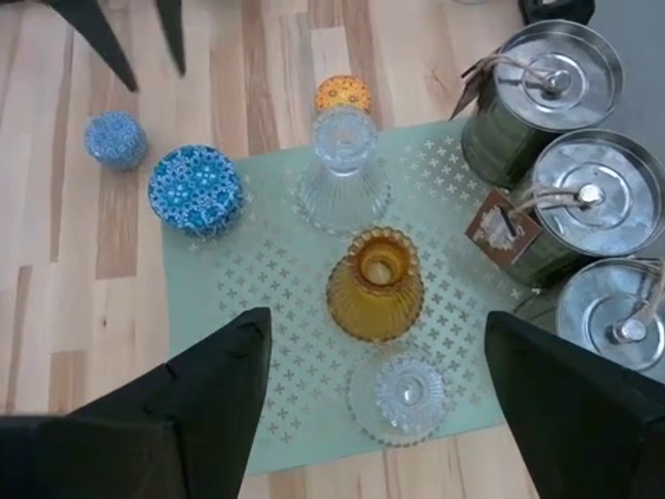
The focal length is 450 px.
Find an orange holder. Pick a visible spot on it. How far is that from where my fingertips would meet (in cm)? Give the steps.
Where the fingertips would meet: at (380, 327), depth ≈ 10.9 cm
Orange holder: at (344, 94), depth ≈ 49.6 cm
Ahead = object depth − fingertip depth = 49.6 − 10.9 = 38.7 cm
Right of the fingertips ≈ -0.3 cm
Down from the fingertips ≈ -19.3 cm
Straight-line distance = √(ahead² + right² + down²) = √(38.7² + (-0.3)² + (-19.3)²) = 43.2 cm
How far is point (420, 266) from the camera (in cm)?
32.7
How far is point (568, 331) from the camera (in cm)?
23.0
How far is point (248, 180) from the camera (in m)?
0.351
